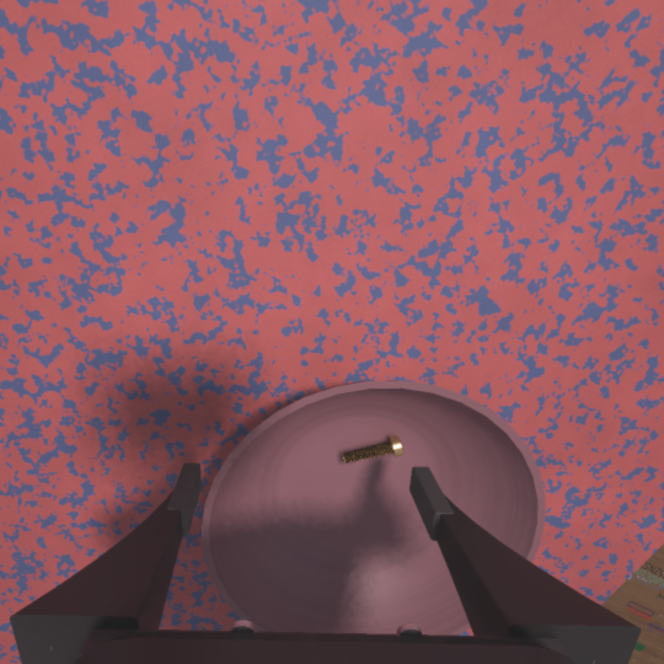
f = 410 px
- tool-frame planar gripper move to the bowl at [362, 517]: Right: 3.1 centimetres, then down: 4.9 centimetres
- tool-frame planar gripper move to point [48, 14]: Left: 8.9 centimetres, then up: 15.9 centimetres
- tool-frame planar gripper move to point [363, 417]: Right: 2.8 centimetres, then up: 0.6 centimetres
